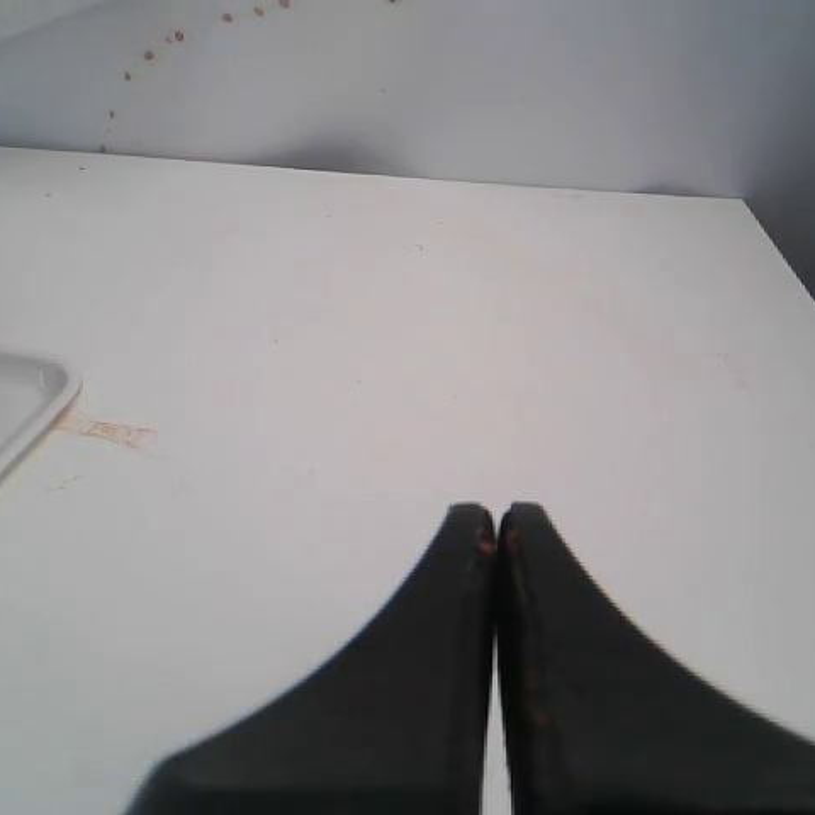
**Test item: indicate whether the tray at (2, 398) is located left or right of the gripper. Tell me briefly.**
I'd say left.

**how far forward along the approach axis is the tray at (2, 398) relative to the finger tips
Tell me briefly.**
The tray at (2, 398) is 28.3 centimetres ahead.

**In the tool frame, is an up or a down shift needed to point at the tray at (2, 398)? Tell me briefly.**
Go down.

